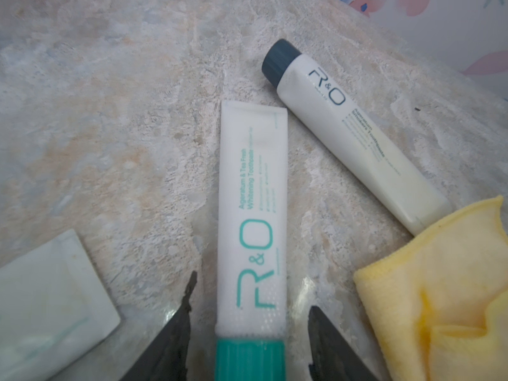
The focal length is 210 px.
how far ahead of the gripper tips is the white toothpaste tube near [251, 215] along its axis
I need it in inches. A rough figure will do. 1 in
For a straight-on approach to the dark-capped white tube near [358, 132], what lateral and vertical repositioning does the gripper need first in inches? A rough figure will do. right 3 in; up 2 in
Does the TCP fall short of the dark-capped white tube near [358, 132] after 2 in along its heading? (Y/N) Y
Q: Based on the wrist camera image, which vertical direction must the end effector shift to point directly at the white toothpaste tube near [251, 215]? up
